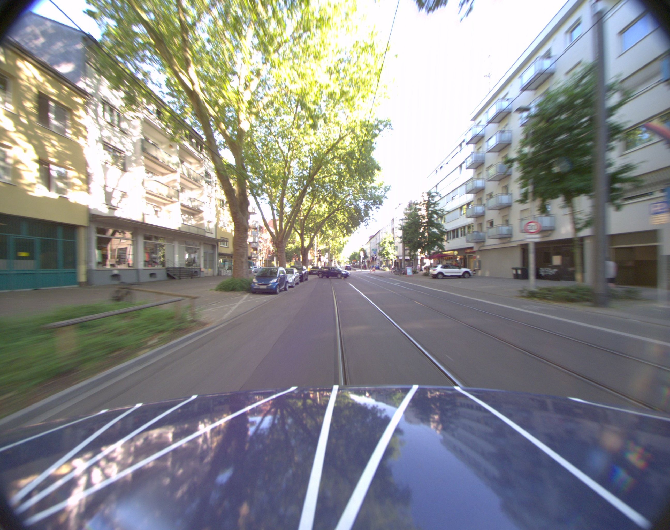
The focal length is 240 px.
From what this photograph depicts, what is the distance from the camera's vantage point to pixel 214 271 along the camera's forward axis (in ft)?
102

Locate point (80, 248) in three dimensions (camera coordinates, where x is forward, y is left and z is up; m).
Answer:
(15.12, 16.44, 1.26)

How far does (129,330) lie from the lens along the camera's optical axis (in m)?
5.24

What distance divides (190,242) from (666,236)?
3692cm

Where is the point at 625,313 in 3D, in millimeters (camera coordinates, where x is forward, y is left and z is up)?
(7519, -9259, -1470)

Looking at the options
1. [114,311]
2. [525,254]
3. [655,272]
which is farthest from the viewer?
[525,254]

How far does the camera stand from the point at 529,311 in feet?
26.9

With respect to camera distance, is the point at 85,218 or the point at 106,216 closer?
the point at 85,218

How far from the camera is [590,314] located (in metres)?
7.67

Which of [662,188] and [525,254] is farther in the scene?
[525,254]

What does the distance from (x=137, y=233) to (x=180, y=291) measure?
30.1ft

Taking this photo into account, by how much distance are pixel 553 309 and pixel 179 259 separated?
1128 inches

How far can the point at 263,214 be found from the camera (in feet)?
80.7

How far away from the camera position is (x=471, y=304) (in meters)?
9.66

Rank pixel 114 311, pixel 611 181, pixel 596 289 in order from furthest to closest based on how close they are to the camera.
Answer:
pixel 611 181
pixel 596 289
pixel 114 311

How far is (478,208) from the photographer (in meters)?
24.7

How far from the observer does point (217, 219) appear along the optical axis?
31535mm

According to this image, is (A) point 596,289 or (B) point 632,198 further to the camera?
(B) point 632,198

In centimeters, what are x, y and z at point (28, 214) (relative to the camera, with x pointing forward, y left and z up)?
(1242, 1626, 280)

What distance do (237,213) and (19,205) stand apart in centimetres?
1072

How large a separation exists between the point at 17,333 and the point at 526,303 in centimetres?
1514

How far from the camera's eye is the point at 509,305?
954cm

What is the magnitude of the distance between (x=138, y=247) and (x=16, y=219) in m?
6.94
